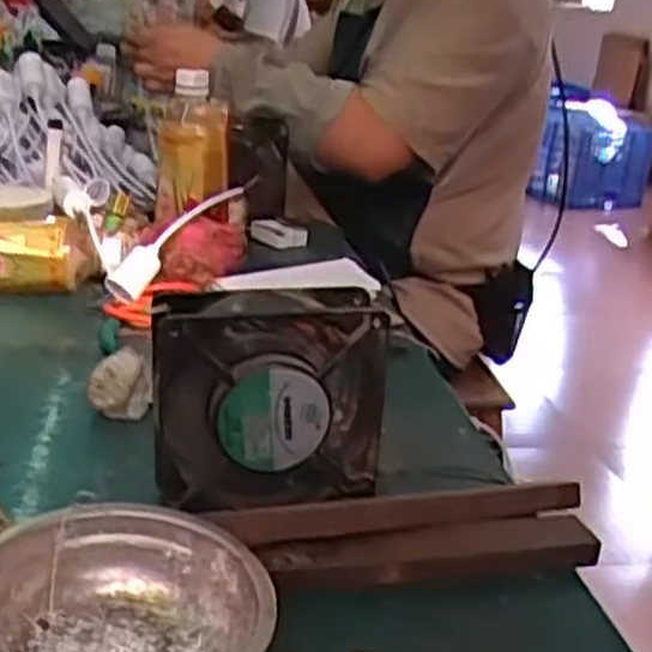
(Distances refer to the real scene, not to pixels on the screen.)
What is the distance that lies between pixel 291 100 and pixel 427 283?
0.34 metres

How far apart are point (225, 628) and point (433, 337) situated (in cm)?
100.2

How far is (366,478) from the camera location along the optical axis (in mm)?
521

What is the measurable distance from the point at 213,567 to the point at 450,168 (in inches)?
35.29

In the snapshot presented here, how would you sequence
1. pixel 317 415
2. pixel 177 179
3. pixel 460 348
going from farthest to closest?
pixel 460 348 → pixel 177 179 → pixel 317 415

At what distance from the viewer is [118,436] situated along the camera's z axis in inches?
23.46

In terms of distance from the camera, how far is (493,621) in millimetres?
465

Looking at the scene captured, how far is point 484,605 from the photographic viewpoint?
468 mm

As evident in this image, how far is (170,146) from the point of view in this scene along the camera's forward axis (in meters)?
0.88

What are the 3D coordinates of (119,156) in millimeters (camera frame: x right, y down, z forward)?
(-261, -213, 1182)

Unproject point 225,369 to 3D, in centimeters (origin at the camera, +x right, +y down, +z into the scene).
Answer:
(-5.1, 2.2, 47.5)

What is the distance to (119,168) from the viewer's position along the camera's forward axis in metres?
1.17

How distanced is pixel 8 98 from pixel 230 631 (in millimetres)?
864

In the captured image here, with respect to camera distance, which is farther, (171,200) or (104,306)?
(171,200)

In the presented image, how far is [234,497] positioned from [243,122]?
620 mm

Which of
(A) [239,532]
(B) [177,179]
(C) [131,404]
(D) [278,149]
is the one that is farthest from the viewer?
(D) [278,149]

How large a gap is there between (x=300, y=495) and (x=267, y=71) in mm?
752

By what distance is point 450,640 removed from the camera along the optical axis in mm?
462

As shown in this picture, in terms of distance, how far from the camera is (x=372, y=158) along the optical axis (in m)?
1.17

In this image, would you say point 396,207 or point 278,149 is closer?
point 278,149

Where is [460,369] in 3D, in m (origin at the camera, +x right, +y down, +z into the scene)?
(0.201, 0.066, 1.411)

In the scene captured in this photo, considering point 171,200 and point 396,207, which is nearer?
point 171,200

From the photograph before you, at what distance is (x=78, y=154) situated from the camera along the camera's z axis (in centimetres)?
113.7
